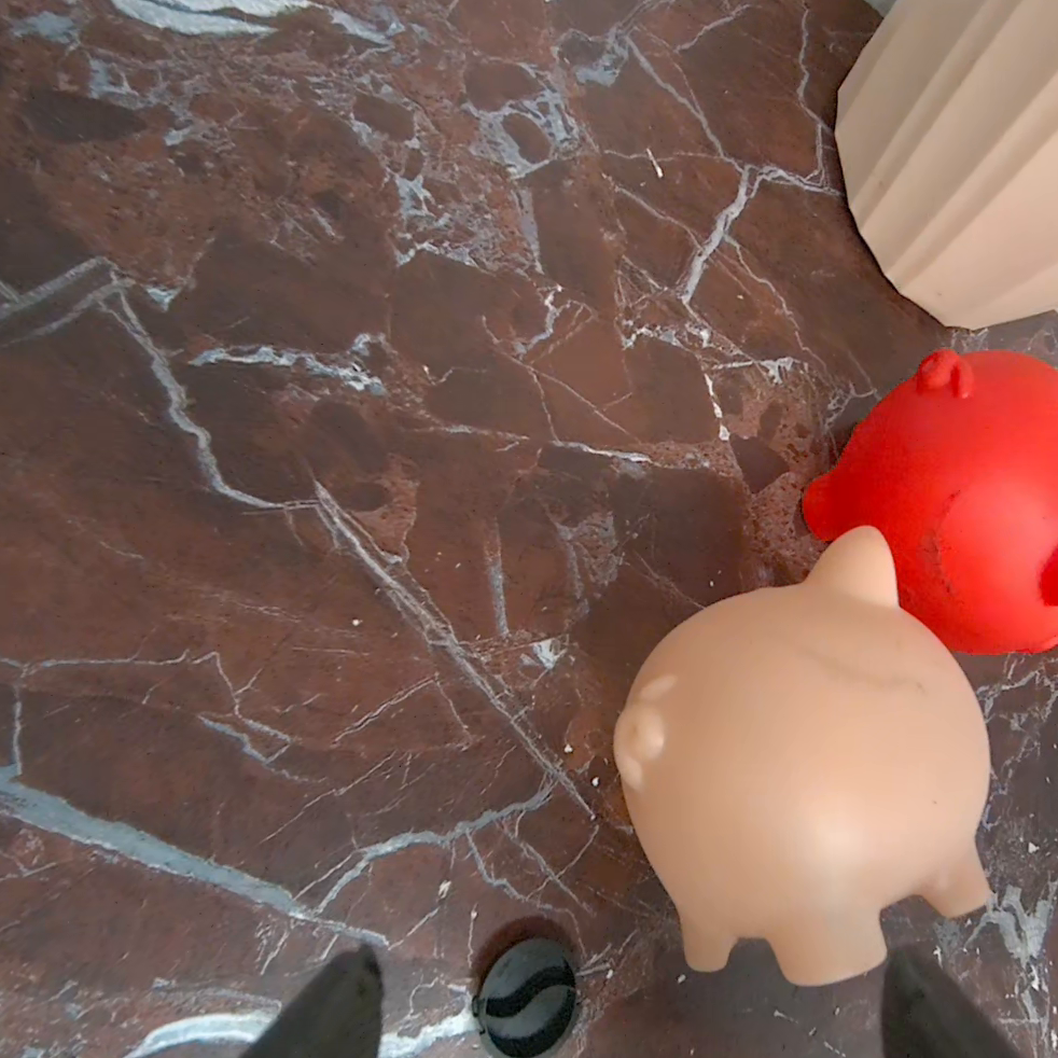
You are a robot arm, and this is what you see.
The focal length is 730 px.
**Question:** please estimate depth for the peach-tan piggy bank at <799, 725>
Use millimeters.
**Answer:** 194 mm

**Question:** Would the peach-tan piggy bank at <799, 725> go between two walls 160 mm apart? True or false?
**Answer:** true

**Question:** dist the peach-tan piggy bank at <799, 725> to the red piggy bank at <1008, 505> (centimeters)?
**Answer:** 12.6 cm

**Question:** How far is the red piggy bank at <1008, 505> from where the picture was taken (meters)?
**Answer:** 0.258 m

